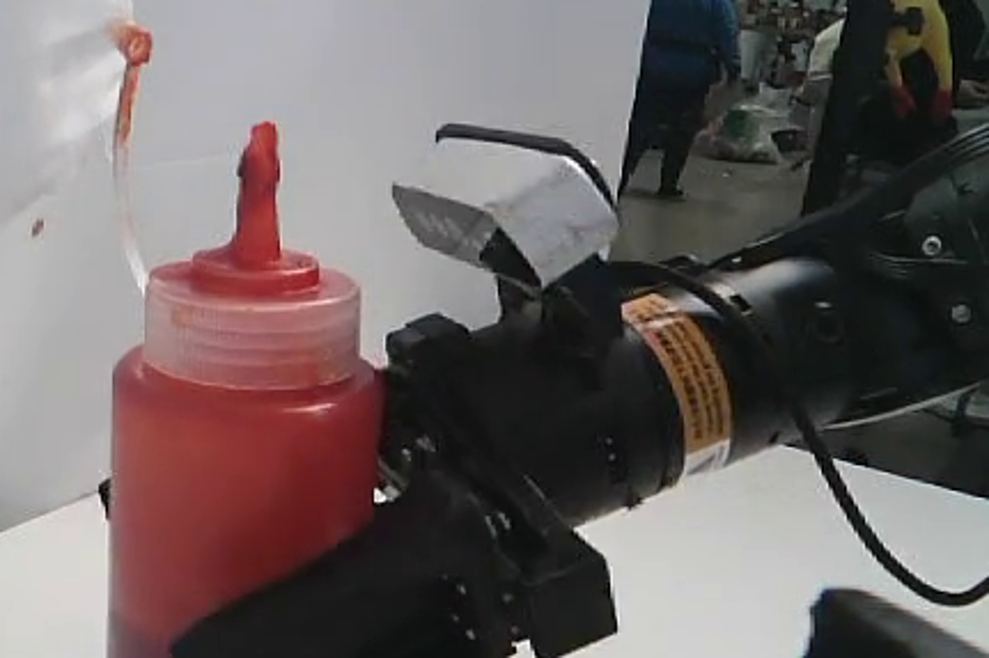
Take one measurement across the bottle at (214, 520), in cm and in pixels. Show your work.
Real size ≈ 6.3 cm
Edge pixels: (110, 518), (363, 524)
Size in the image = √((363 - 110)² + (524 - 518)²) = 253 px
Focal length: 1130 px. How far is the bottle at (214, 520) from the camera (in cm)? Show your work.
Distance = focal length × real size / size in the image = 1130 × 6.3 / 253 = 28.1 cm
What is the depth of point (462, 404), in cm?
27.2
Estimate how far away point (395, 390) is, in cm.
28.7
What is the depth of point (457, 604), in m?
0.249
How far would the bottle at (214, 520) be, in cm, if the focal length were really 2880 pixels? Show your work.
Distance = focal length × real size / size in the image = 2880 × 6.3 / 253 = 71.7 cm
